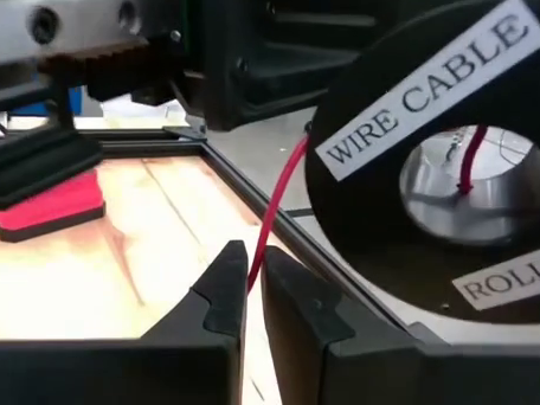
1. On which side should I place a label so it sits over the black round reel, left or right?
Right
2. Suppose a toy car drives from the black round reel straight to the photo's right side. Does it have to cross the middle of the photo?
No
